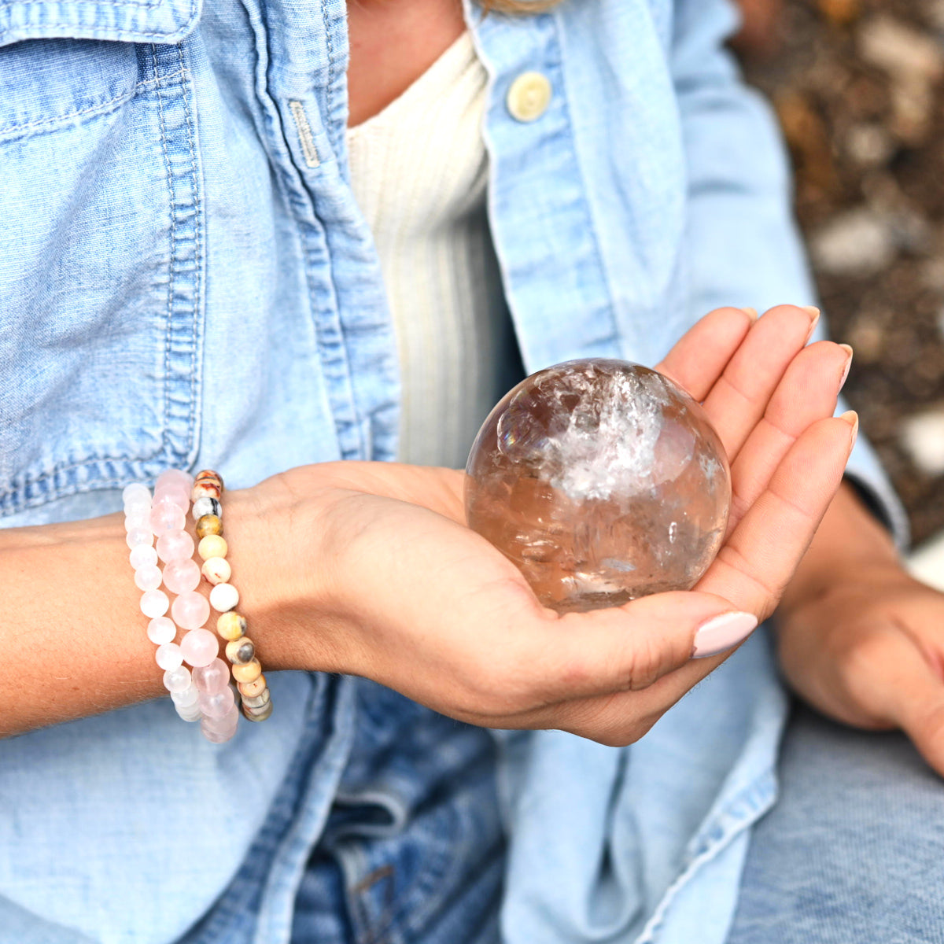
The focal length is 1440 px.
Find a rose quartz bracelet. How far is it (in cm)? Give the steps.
Pixel: (186, 607)
Edges: (142, 484), (214, 741)
Size in the image = sqrt((214 - 142)^2 + (741 - 484)^2) = 267 px
Real size ≈ 7.0 cm
Depth = focal length * real size / size in the image = 1440 * 7.0 / 267 = 37.8 cm
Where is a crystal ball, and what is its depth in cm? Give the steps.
Pixel: (599, 483)
Edges: (473, 444), (726, 525)
Size in the image = sqrt((726 - 473)^2 + (525 - 444)^2) = 266 px
Real size ≈ 6.9 cm
Depth = focal length * real size / size in the image = 1440 * 6.9 / 266 = 37.4 cm
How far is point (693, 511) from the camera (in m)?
0.371
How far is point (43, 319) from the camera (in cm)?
38.9
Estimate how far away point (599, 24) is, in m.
0.460
